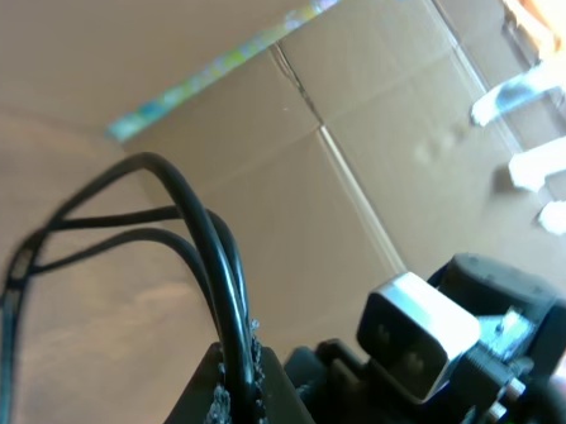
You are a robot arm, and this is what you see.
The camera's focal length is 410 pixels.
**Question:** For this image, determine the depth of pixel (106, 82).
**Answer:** 74.3 cm

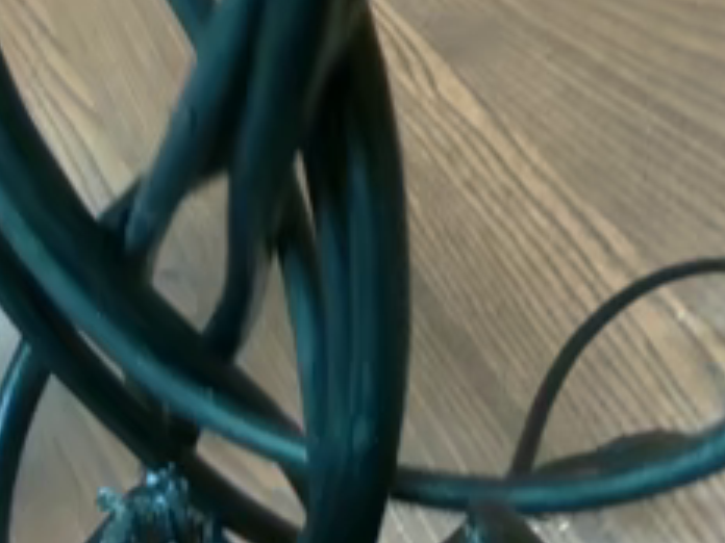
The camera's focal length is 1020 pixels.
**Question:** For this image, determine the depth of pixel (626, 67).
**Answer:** 43.9 cm

